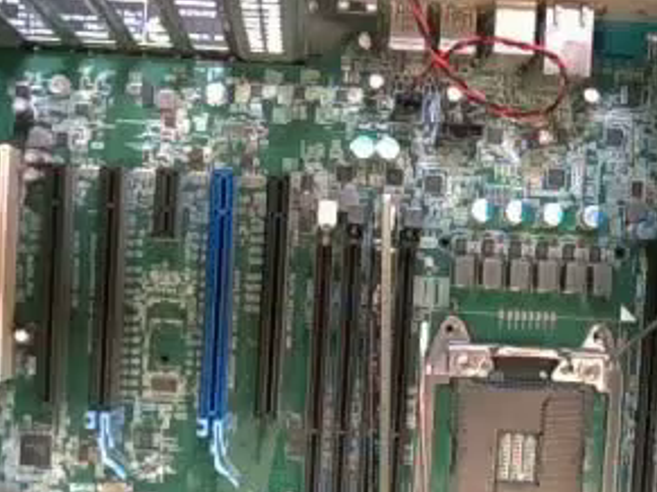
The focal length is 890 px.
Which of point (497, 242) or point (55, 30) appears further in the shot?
point (497, 242)

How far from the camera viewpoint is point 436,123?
338 mm

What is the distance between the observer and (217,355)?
1.074ft

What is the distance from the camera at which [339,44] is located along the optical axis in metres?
0.339

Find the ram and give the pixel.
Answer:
(384, 366)

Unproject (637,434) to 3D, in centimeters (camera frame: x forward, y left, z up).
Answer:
(33.5, -11.8, -7.2)

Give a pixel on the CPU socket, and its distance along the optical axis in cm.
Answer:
(520, 445), 33.3 cm

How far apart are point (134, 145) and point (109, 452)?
114mm

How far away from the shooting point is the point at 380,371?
330 mm

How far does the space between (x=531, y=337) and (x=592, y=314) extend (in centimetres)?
2.5

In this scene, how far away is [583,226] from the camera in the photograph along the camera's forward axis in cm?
33.7

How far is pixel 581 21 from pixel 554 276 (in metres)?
0.090

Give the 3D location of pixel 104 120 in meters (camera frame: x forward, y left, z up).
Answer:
(0.333, 0.083, 0.046)

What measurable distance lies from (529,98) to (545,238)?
53mm

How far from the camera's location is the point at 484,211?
1.089ft

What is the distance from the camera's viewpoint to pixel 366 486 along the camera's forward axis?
32.8cm

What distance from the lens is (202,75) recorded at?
33.6 centimetres

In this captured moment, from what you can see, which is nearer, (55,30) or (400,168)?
(55,30)
